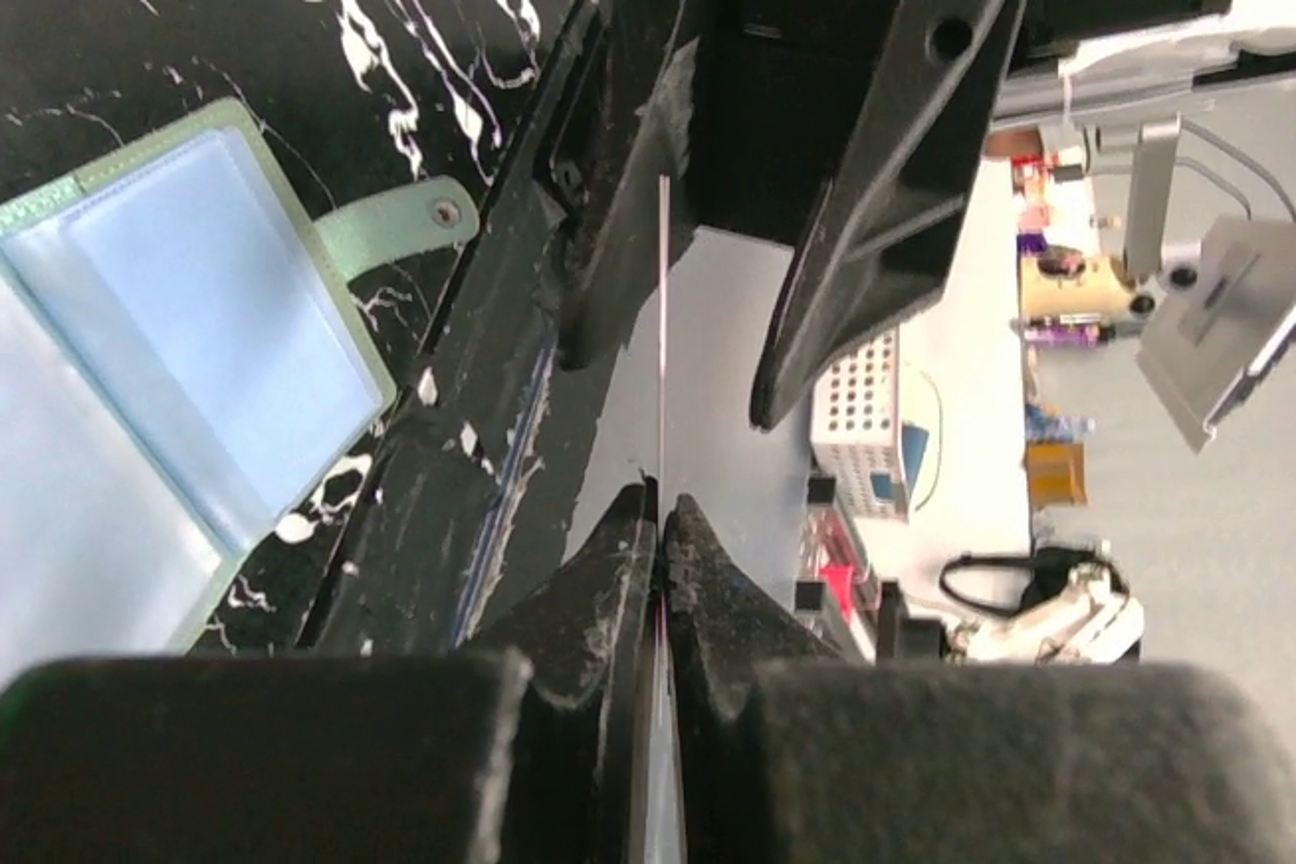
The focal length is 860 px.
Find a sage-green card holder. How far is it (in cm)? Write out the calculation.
Location: (115, 373)
Opposite edges: (22, 199), (228, 586)
Size in pixels = sqrt((228 - 22)^2 + (586 - 199)^2) = 438 px
Physical size: about 10.2 cm
Distance from the camera = focal length * physical size / size in pixels = 860 * 10.2 / 438 = 20.0 cm
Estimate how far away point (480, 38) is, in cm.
35.5
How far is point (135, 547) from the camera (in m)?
0.195
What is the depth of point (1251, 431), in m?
2.742
